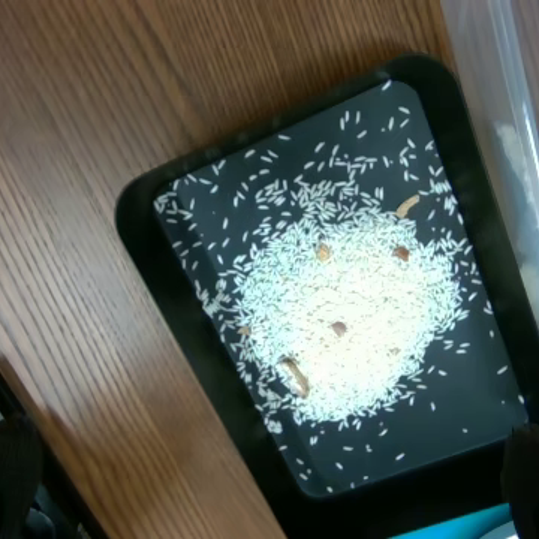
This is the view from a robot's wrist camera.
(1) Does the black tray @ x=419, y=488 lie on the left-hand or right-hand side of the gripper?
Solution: right
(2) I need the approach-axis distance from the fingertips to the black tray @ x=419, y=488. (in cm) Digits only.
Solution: 16.4
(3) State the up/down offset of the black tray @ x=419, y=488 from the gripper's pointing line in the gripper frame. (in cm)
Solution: down: 21.1
